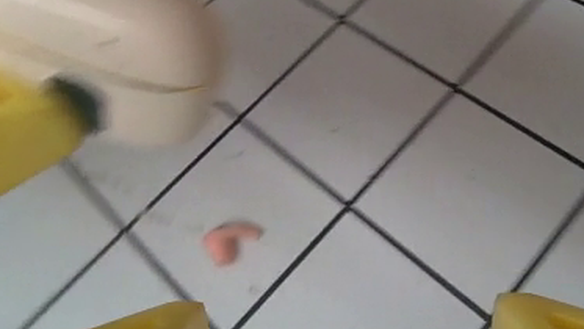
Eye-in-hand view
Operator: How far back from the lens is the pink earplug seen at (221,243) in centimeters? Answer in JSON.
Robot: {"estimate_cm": 35.6}
